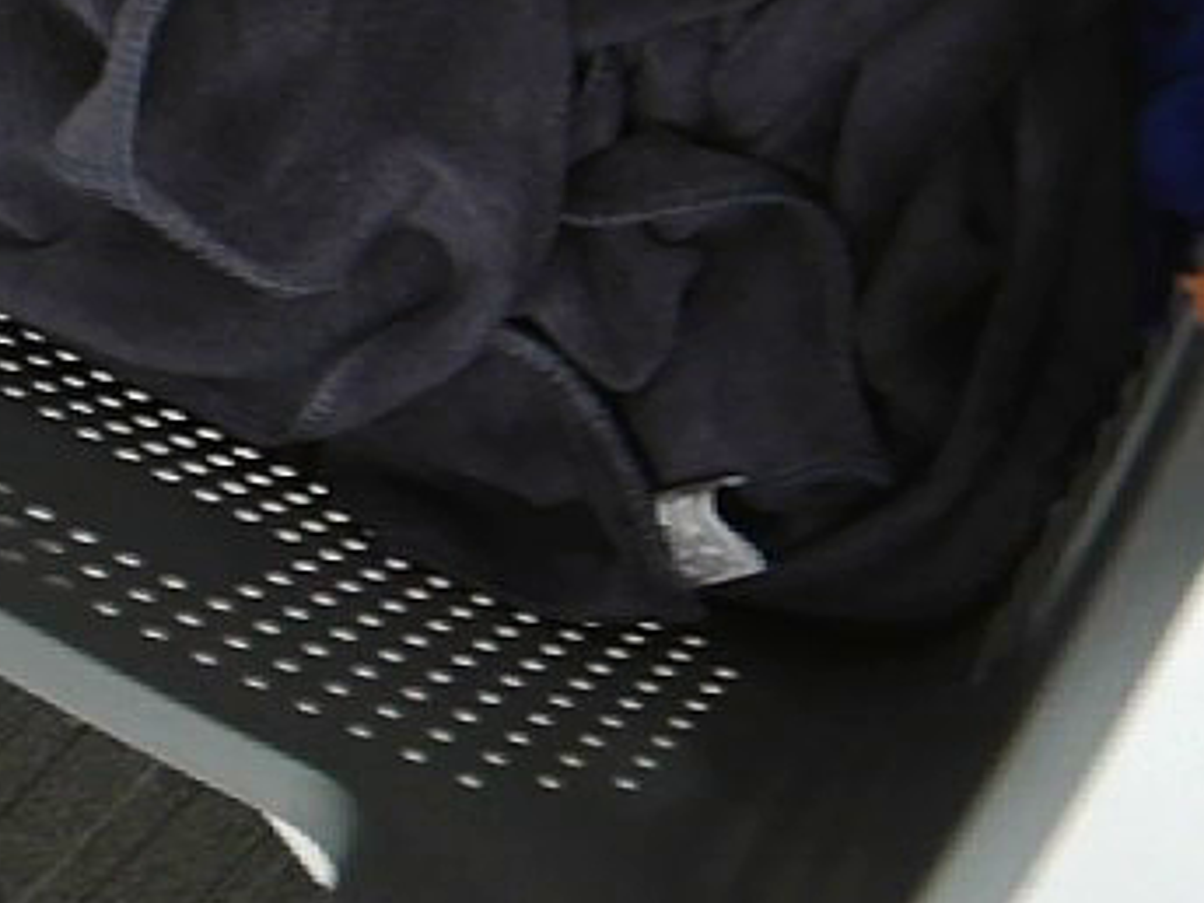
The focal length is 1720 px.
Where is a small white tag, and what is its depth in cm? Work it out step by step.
Location: (708, 547)
Edge pixels: (694, 489), (727, 581)
Span in the image = sqrt((727 - 694)**2 + (581 - 489)**2) = 98 px
Actual span ~ 2.0 cm
Distance = focal length * actual span / span in the image = 1720 * 2.0 / 98 = 35.1 cm
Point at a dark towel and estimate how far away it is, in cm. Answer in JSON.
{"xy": [512, 40], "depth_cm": 31.6}
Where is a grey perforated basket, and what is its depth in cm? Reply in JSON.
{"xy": [666, 880], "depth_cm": 26.8}
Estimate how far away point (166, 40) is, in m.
0.311
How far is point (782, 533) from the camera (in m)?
0.356
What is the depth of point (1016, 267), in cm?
31.8
